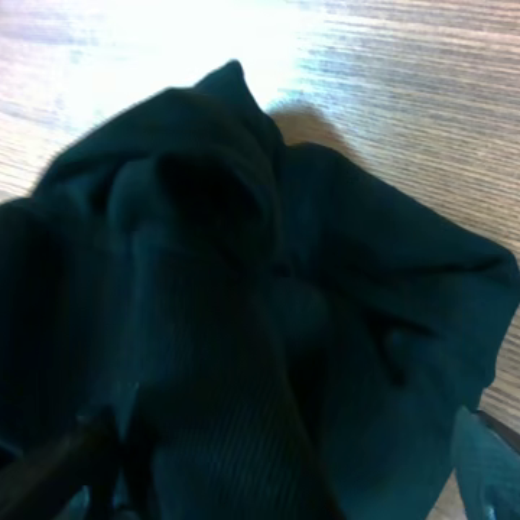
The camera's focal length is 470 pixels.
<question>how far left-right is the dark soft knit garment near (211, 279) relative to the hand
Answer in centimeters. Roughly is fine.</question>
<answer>left by 2 centimeters</answer>
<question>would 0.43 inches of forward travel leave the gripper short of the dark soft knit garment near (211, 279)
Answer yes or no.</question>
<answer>yes</answer>
